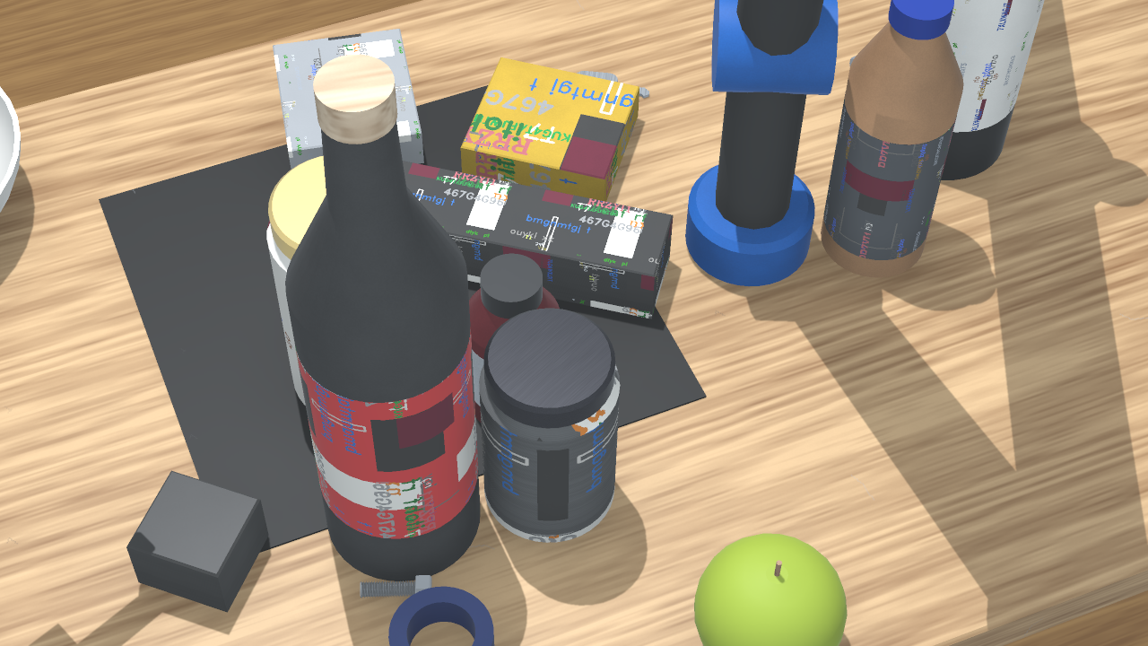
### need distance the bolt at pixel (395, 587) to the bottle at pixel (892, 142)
331 mm

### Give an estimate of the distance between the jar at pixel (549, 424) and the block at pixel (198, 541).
179 mm

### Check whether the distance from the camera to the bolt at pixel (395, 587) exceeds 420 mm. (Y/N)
Y

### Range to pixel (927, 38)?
903 mm

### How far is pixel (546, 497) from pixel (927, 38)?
287 mm

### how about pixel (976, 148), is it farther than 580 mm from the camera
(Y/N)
Y

